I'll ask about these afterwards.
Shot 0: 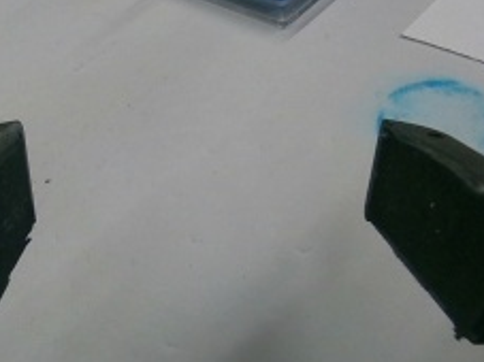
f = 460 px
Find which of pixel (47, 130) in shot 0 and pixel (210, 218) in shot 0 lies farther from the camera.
pixel (47, 130) in shot 0

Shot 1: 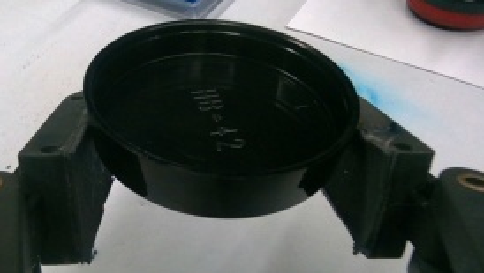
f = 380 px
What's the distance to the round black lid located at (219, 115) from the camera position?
approx. 8.4 cm

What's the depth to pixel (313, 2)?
approx. 22.9 cm

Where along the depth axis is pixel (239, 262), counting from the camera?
approx. 14.0 cm

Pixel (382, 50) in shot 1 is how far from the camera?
approx. 20.3 cm

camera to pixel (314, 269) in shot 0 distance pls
approx. 14.8 cm

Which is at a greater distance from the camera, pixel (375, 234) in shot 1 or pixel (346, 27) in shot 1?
pixel (346, 27) in shot 1

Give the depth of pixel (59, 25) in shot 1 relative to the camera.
approx. 23.3 cm

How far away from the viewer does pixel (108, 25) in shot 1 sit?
approx. 22.9 cm

